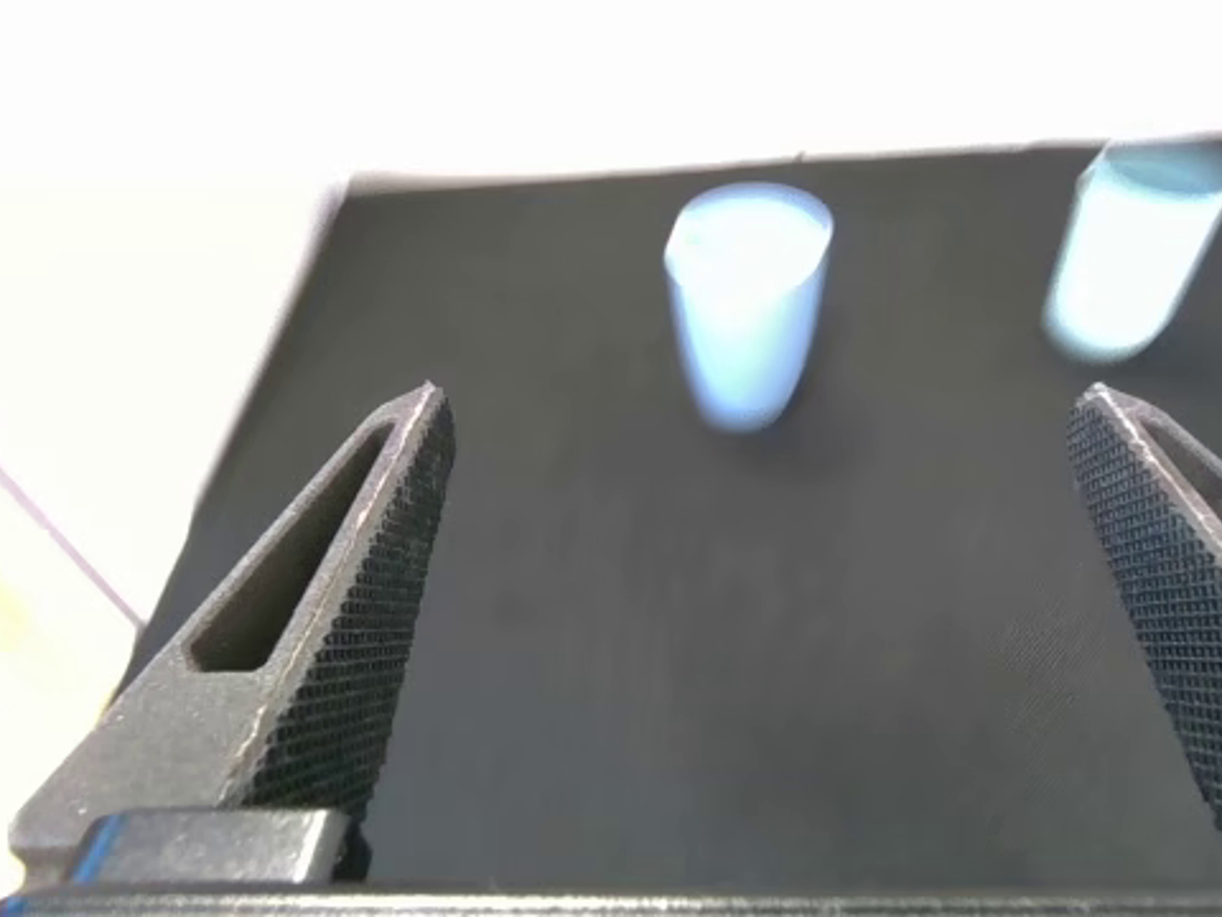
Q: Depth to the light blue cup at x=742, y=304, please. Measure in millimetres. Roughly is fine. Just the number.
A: 391
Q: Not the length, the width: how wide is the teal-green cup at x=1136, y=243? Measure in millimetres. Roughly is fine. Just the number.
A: 74
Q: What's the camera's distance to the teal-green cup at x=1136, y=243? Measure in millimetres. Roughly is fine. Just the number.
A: 430
